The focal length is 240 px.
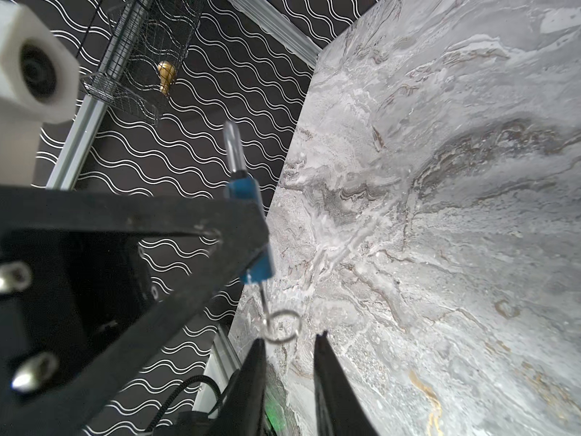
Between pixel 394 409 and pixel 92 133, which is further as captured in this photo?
pixel 92 133

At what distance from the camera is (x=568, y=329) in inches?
6.11

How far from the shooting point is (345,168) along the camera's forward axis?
39.1 cm

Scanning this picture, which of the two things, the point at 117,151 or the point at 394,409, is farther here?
the point at 117,151

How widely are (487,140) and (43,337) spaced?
1.015ft

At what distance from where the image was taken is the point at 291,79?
26.58 inches

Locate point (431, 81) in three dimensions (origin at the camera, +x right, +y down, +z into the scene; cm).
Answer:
(17.6, -16.0, 30.1)

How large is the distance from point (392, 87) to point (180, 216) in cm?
38.4

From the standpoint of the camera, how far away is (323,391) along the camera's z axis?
0.07 metres

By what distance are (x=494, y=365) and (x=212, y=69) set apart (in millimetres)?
670

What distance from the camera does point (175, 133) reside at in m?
0.54

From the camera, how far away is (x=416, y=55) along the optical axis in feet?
1.10

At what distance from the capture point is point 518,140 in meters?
0.20

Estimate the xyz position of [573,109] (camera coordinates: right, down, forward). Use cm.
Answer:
(21.3, -7.7, 18.2)

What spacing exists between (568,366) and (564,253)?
0.07 metres

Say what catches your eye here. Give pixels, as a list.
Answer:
- key (264, 298)

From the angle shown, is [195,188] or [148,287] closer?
[148,287]

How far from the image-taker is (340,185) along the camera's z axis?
1.278 ft
